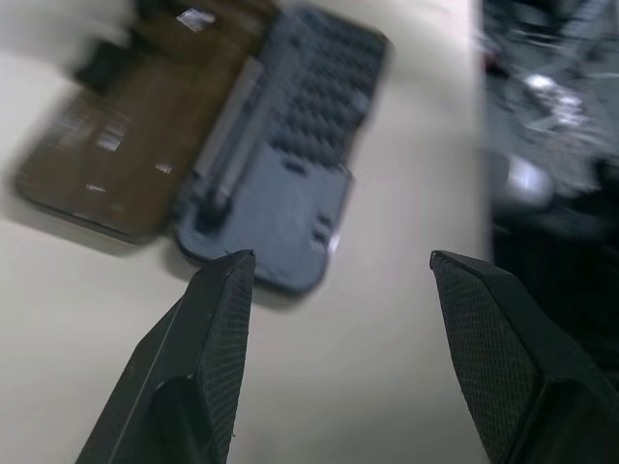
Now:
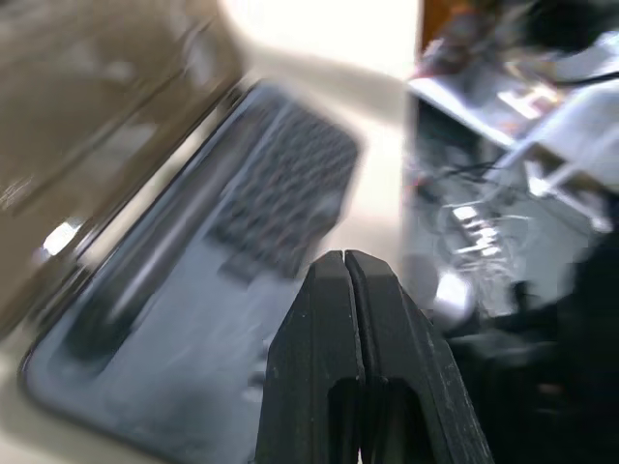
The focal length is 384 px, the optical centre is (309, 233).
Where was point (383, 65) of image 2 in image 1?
out of view
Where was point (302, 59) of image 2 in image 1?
out of view
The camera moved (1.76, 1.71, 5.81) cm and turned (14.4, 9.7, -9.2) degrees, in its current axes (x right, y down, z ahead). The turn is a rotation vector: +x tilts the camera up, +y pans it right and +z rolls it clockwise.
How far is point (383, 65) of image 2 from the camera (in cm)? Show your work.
Same point in image 1: out of view, so can't triangulate
Depth by eye ≈ 34.5 cm
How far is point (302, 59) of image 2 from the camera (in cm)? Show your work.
Same point in image 1: out of view, so can't triangulate
Depth by eye ≈ 28.3 cm
